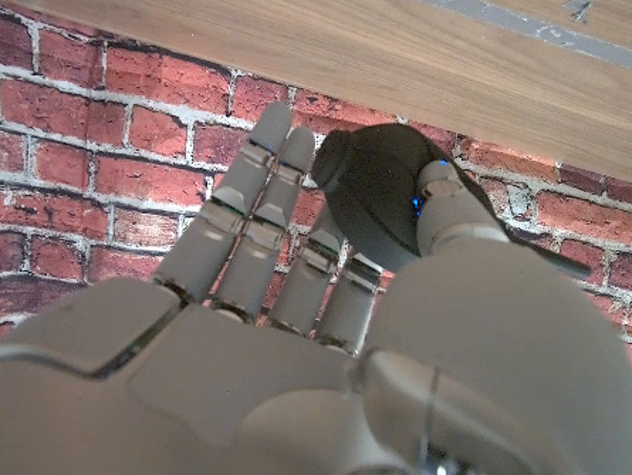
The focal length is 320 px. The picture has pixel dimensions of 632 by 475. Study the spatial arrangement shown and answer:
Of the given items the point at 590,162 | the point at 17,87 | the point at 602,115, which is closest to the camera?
the point at 602,115

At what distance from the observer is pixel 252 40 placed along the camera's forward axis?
36.8 cm

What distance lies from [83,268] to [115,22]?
34.2cm

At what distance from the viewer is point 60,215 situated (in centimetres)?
49.1

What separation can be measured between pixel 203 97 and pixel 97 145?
0.179m

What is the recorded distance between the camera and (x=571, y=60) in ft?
0.911

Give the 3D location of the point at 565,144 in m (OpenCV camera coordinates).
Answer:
(0.347, -0.118, 0.462)

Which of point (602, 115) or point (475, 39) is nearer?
point (475, 39)

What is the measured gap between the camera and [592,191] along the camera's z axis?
540 millimetres

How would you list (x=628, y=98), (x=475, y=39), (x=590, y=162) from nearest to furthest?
(x=475, y=39)
(x=628, y=98)
(x=590, y=162)

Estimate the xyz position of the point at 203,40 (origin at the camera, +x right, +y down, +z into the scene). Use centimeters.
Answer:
(-13.9, -22.3, 39.6)

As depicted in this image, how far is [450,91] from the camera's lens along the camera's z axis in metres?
0.385

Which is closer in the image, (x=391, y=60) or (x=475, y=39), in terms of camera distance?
(x=475, y=39)

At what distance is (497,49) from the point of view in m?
0.284

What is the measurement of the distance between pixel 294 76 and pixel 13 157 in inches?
17.16

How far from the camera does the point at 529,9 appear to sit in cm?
23.2

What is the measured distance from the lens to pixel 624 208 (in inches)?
21.48

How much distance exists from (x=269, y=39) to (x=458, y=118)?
10.87 inches

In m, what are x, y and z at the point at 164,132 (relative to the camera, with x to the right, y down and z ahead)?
(-0.229, -0.144, 0.473)

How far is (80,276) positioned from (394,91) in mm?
552

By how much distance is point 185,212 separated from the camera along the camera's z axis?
20.14 inches

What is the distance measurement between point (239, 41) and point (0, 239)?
0.463 metres
